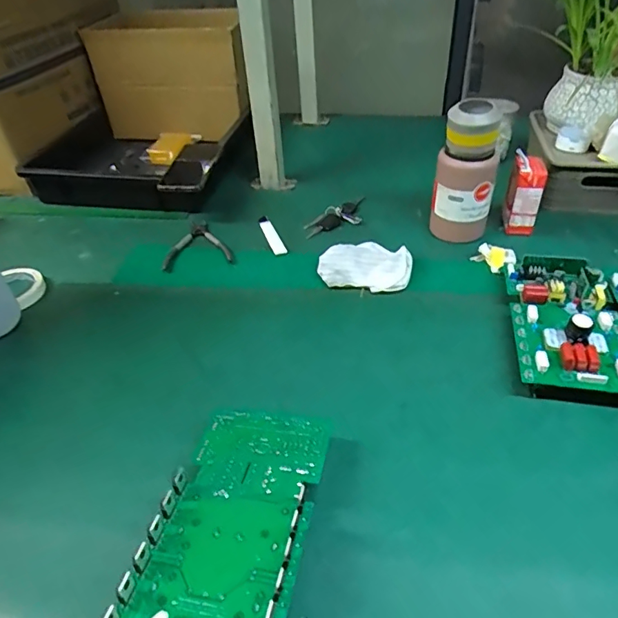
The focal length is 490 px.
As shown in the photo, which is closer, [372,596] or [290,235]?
[372,596]

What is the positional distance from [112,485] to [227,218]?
0.51 metres

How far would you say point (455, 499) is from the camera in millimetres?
448

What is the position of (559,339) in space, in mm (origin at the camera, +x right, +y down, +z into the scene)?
(288, 34, 560)

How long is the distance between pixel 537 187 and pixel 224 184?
1.887 ft

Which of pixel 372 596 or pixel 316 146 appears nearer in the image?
pixel 372 596

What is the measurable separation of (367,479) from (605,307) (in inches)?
15.05

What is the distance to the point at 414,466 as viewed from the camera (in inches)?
18.85

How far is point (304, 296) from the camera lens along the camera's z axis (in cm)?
70.3

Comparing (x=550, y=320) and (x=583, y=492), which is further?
(x=550, y=320)

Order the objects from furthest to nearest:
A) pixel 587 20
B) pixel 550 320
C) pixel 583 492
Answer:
pixel 587 20 → pixel 550 320 → pixel 583 492

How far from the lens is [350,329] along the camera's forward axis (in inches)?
25.04

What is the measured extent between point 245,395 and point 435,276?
337 millimetres

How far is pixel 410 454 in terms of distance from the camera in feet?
1.61

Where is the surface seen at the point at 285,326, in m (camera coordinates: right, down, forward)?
(-0.031, 0.023, 0.640)

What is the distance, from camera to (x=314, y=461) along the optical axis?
0.45m

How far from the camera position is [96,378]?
0.58 meters

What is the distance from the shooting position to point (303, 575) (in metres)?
0.41

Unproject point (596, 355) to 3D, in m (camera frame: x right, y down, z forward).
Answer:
(0.311, 0.050, 0.528)

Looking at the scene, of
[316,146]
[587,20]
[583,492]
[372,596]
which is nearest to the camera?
[372,596]

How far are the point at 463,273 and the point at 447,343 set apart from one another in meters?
0.15

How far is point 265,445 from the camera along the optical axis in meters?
0.47

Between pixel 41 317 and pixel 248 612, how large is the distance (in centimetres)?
52.3
